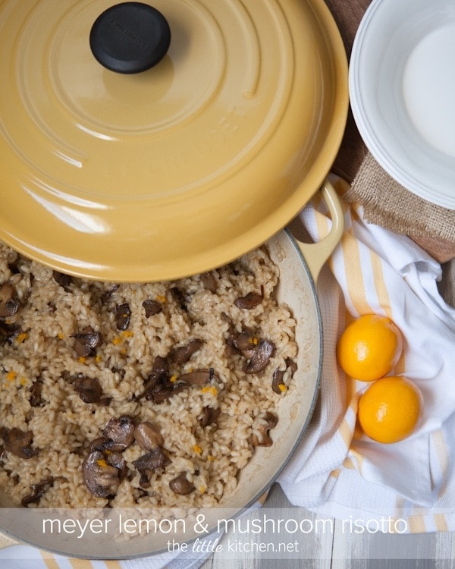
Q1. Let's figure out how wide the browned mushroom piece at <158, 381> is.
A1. approx. 0.021 m

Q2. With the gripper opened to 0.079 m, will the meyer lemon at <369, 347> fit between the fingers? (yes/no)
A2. yes

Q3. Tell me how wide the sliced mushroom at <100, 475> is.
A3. approx. 0.026 m

